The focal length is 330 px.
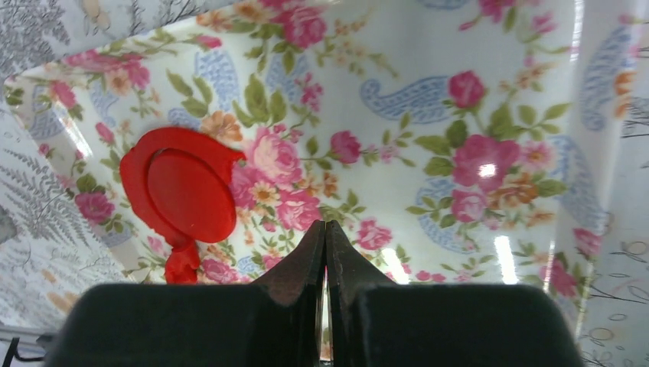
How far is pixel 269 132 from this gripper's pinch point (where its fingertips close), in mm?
52

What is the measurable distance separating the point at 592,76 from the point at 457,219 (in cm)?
7.3

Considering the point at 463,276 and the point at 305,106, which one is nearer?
the point at 305,106

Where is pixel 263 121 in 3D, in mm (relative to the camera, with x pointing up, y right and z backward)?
(31, -30, -155)

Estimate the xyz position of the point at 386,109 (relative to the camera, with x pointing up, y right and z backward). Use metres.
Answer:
(0.031, 0.024, -0.134)

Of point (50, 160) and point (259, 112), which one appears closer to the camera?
point (259, 112)

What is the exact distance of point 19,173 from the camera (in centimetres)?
26.7

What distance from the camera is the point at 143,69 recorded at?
16.4 cm

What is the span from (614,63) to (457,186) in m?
0.065

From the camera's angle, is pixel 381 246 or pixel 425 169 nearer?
pixel 425 169

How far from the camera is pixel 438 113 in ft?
0.422

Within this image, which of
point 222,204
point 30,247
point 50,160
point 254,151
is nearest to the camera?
point 254,151

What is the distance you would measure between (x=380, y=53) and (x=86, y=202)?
8.93 inches

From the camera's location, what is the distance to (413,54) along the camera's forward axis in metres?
0.121

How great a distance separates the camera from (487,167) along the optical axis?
13.4cm

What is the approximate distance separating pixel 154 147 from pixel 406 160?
14.0 centimetres

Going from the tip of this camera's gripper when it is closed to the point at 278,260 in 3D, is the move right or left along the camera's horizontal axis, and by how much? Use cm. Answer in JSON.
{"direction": "left", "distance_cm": 2.9}

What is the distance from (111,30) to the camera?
15.9 centimetres

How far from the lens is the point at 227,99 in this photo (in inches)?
6.13

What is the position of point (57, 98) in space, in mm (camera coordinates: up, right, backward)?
(54, -164, -199)

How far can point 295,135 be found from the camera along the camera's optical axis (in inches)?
6.03

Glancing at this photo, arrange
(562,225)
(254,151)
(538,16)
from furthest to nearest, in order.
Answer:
(254,151), (562,225), (538,16)

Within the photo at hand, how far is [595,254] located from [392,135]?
3.71 inches

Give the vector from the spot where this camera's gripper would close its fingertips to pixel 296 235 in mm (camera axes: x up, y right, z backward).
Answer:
(-9, -17, -38)

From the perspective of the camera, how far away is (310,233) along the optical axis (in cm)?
12.4

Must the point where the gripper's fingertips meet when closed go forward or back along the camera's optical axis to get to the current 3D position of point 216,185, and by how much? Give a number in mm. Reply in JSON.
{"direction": "forward", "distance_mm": 34}

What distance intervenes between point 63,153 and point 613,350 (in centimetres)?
33.9
